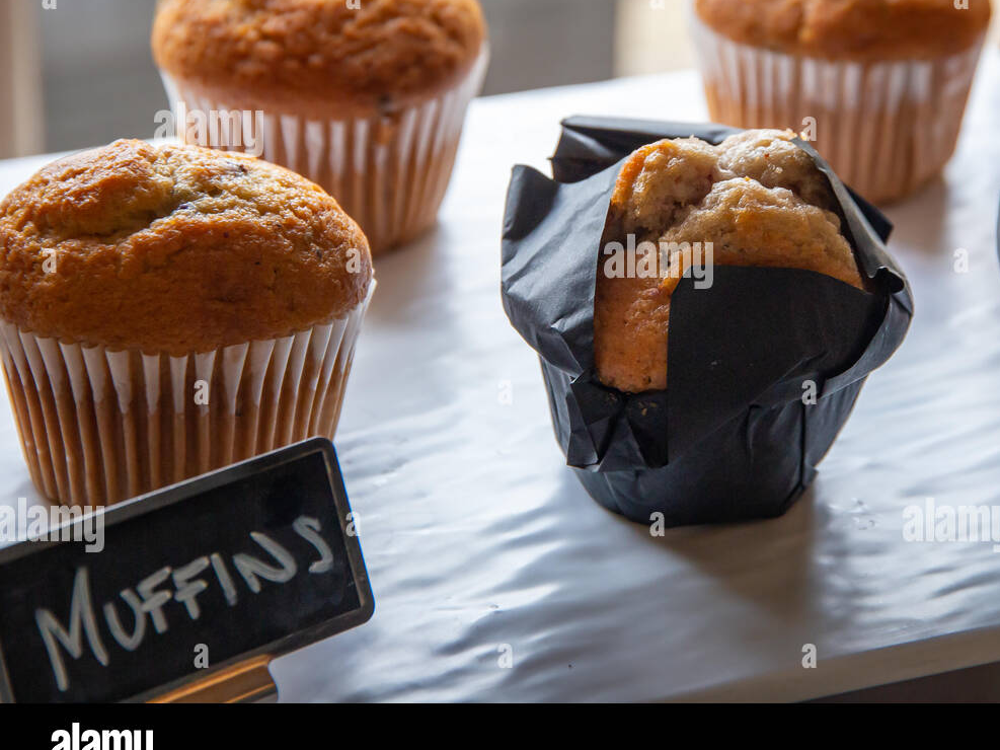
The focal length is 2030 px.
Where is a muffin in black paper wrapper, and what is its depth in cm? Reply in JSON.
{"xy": [711, 347], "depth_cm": 39.8}
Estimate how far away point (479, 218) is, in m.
0.547
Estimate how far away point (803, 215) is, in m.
0.413
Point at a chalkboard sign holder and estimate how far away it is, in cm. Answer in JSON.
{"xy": [229, 685], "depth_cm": 38.0}
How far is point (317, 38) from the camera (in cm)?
49.0
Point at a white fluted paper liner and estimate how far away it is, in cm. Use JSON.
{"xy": [361, 152], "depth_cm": 50.2}
